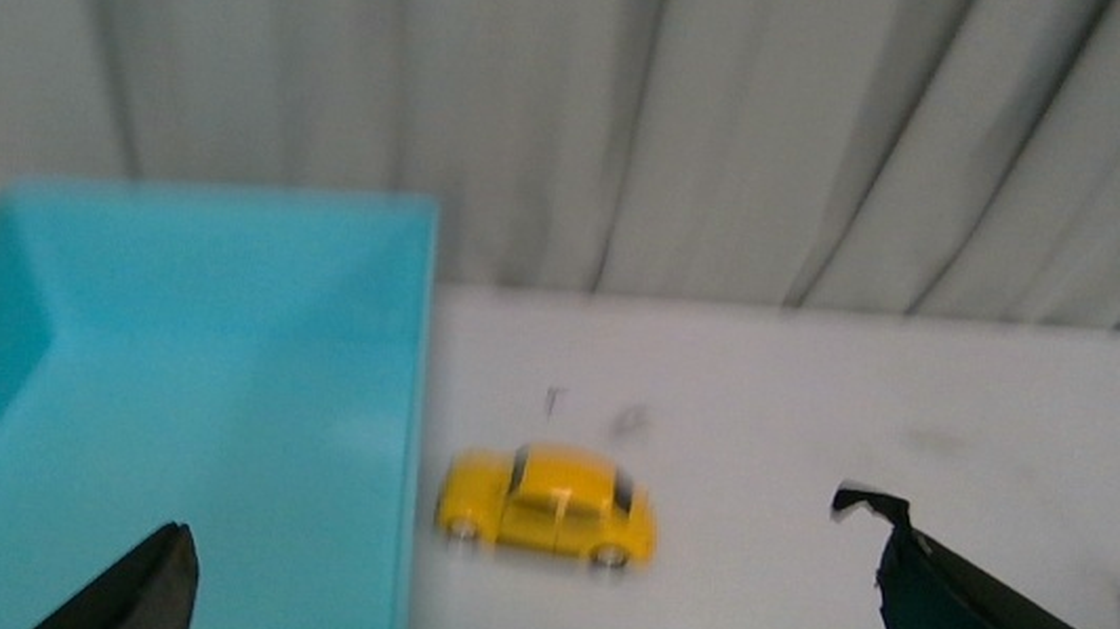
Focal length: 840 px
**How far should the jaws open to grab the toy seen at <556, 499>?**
0.049 metres

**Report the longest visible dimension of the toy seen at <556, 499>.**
0.101 metres

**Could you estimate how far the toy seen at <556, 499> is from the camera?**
0.383 metres

